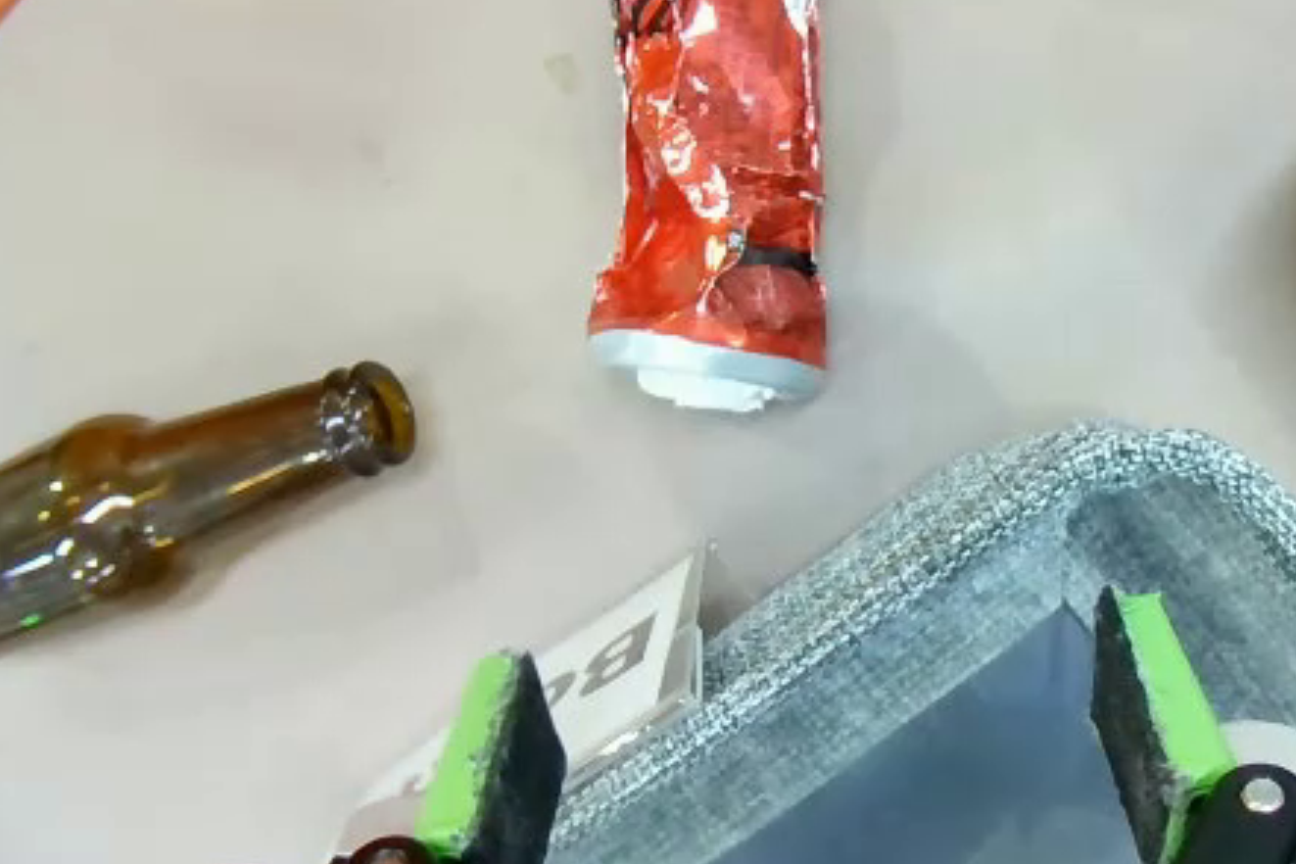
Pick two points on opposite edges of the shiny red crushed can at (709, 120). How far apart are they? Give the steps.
Actual size ≈ 4.1 cm
Edge pixels: (626, 118), (817, 123)
Apparent size = √((817 − 626)² + (123 − 118)²) = 191 px
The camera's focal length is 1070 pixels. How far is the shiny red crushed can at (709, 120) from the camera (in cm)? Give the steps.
Distance from the camera = focal length × actual size / apparent size = 1070 × 4.1 / 191 = 23.0 cm
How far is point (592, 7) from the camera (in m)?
0.273
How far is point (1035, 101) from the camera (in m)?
0.251
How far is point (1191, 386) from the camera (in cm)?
23.8
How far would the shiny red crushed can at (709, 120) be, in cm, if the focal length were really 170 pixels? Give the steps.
Distance from the camera = focal length × actual size / apparent size = 170 × 4.1 / 191 = 3.6 cm
